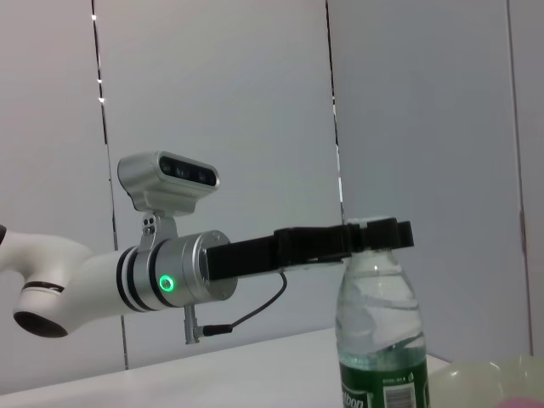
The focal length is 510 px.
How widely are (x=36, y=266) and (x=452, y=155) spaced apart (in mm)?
504

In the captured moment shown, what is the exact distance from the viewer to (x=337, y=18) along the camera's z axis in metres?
0.894

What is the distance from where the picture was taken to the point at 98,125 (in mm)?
799

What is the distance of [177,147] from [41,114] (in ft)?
0.668

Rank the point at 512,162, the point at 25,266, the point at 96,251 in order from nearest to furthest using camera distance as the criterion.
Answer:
the point at 25,266 < the point at 512,162 < the point at 96,251

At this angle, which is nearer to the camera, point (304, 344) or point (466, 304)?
point (466, 304)

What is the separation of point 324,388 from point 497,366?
0.219 meters

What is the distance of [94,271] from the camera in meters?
0.463

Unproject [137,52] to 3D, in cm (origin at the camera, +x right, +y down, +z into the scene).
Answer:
(-22.0, -24.1, 81.5)

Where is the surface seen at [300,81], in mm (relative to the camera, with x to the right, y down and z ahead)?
(41, -220, 913)

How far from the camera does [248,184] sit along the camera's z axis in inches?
34.89

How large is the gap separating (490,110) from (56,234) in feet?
2.061

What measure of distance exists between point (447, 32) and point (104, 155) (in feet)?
1.723

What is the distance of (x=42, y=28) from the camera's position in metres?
0.768

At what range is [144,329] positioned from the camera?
2.737 feet

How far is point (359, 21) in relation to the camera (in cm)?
83.5

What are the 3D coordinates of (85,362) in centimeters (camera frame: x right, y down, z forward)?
(-29.7, 24.3, 80.5)

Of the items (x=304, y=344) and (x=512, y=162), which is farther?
(x=304, y=344)

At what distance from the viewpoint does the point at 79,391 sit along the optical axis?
733 millimetres

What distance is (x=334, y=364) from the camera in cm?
75.6

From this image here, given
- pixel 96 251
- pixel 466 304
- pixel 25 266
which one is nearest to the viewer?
pixel 25 266

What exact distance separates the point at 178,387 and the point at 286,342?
0.230m

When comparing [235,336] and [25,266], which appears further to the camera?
[235,336]
